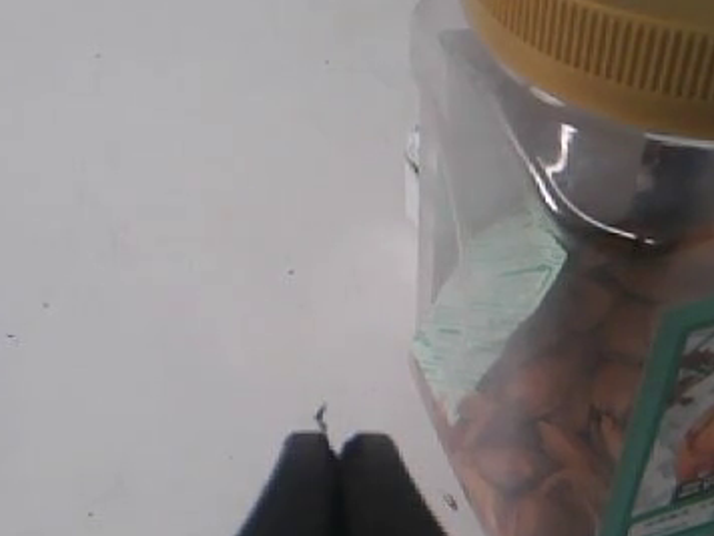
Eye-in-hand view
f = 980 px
Query: Find the depth of the surface at (333, 199). [m] Return JSON.
Result: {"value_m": 0.354}
Query: So is the surface at (376, 249) further from the camera than 0.2 m, would you say? Return JSON.
Result: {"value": true}
Query: Compute the depth of the surface at (65, 346) in camera coordinates. [m] Return JSON.
Result: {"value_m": 0.306}
Query: For my depth test, please say which of the surface at (498, 298) and the surface at (305, 237) is the farther object. Return JSON.
Result: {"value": "surface at (305, 237)"}
Query: For this image, determine the depth of the surface at (303, 296). [m] Return JSON.
Result: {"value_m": 0.321}
Query: How far is the surface at (37, 187) from me, looking through this camera, in m? Return JSON.
Result: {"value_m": 0.361}
Query: What distance separates the surface at (65, 346) from the surface at (333, 199), in m? Return JSON.
Result: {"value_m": 0.107}
